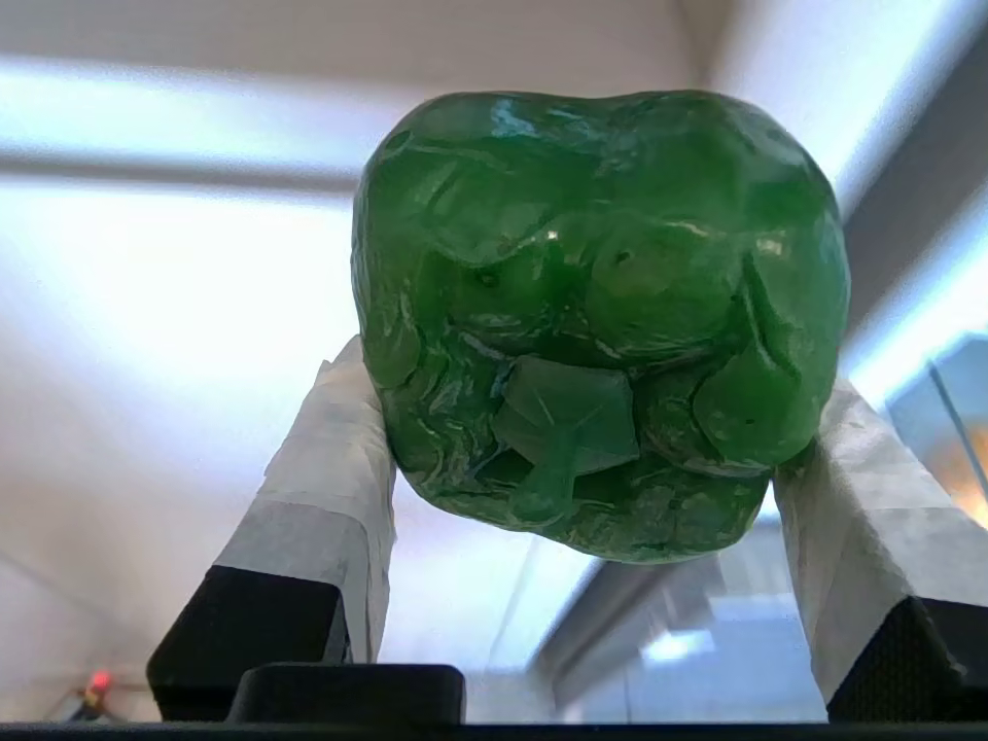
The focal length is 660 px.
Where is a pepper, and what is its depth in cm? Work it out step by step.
Pixel: (602, 258)
Opposite edges: (361, 329), (843, 324)
Span in pixels = √((843 − 361)² + (329 − 324)²) = 482 px
True span ≈ 6.4 cm
Distance from the camera = focal length × true span / span in pixels = 660 × 6.4 / 482 = 8.8 cm
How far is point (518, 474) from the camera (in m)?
0.099
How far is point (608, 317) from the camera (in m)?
0.082
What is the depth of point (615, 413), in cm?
9.1
